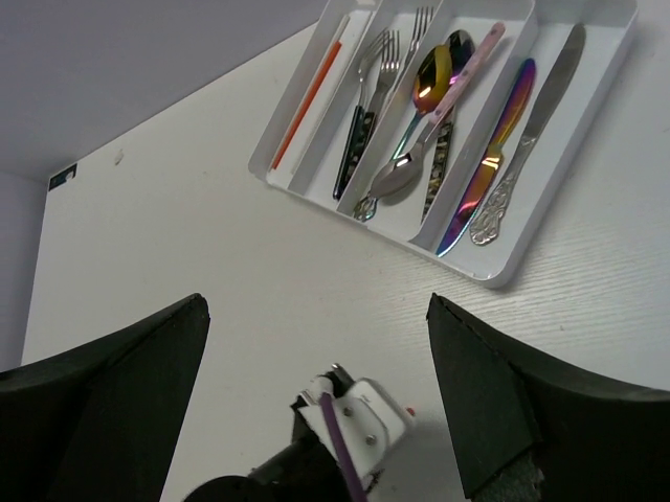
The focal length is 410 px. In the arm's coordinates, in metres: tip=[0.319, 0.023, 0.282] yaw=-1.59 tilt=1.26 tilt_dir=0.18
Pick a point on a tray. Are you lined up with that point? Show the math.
Tray: pixel (538, 25)
Spot straight below the gripper: (481, 356)
Error right in the picture ≈ 0.091 m
Error up in the picture ≈ 0.314 m
Picture right, in the arm's axes = (cos(yaw), sin(yaw)) = (cos(-1.59), sin(-1.59)) = (-0.019, -1.000)
Picture up, in the arm's axes = (-sin(yaw), cos(yaw)) = (1.000, -0.019)
Move = error right × picture right + error up × picture up = 0.091 × (-0.019, -1.000) + 0.314 × (1.000, -0.019) = (0.312, -0.097) m
Goal = tip + move = (0.319, 0.023) + (0.312, -0.097) = (0.631, -0.074) m
Length of the move = √(0.312² + (-0.097)²) = 0.327 m
Lined up (within 0.02 m)? 0.327 ≥ 0.02, so no
